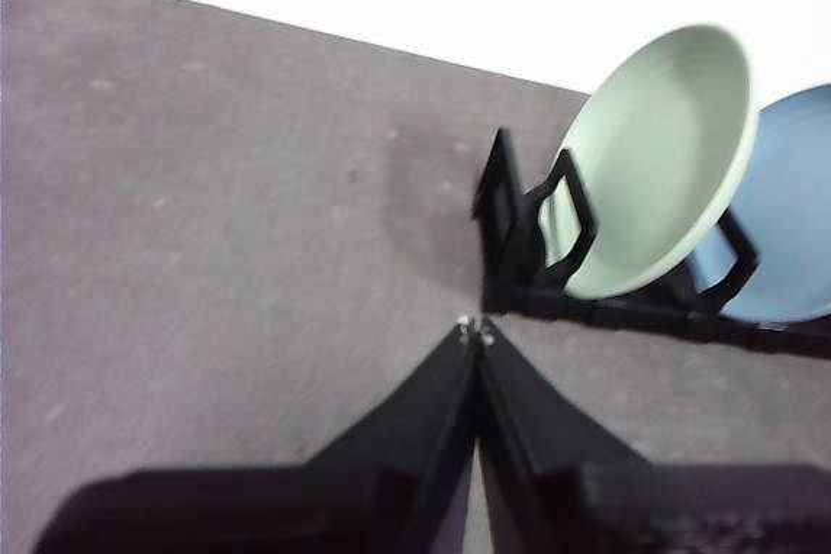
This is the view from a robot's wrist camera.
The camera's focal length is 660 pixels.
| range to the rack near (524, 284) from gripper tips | 31 cm. |
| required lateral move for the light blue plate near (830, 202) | Right. |
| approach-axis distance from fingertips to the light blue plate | 33 cm. |
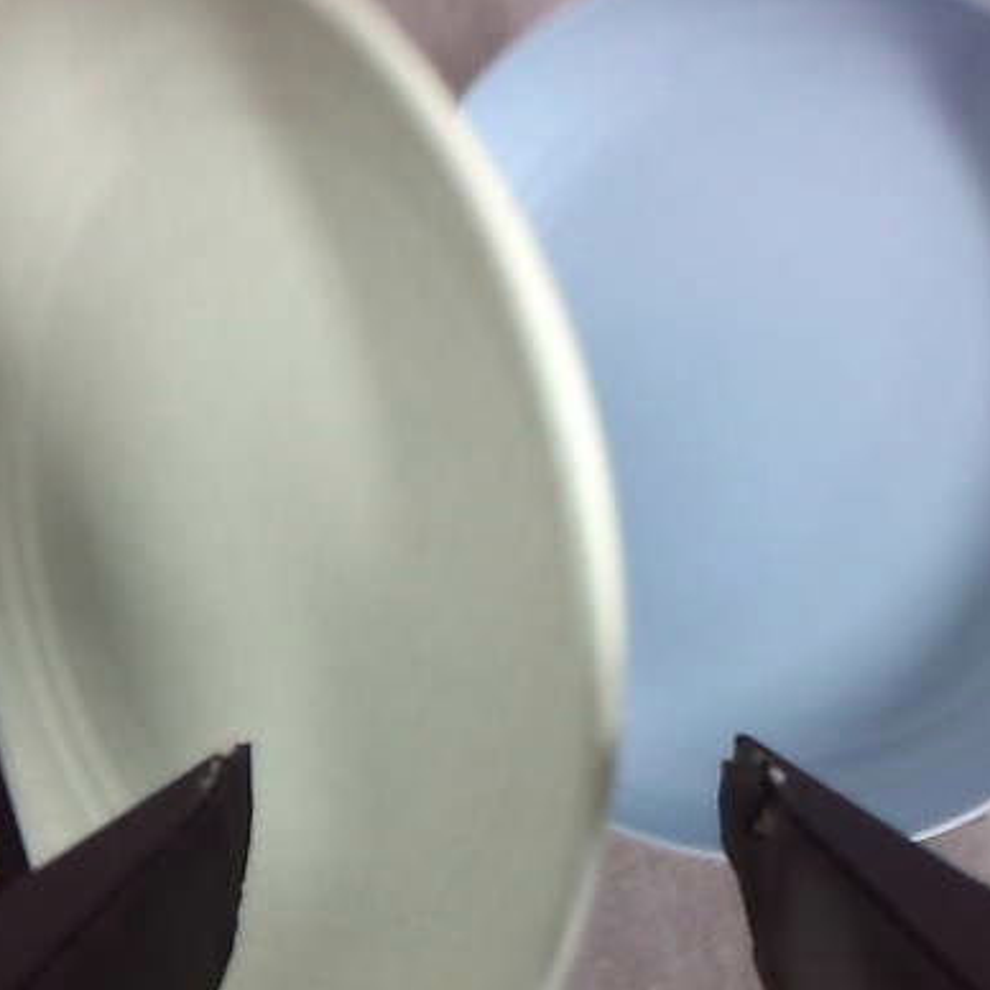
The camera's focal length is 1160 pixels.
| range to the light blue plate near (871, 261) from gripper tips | 17 cm. |
